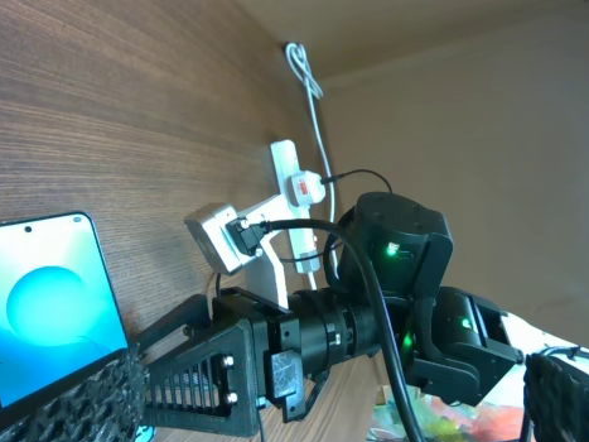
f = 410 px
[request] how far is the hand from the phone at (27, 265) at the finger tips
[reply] about 20.2 cm
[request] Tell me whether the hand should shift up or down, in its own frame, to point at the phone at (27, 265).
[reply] down
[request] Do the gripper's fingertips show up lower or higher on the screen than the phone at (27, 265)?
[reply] lower
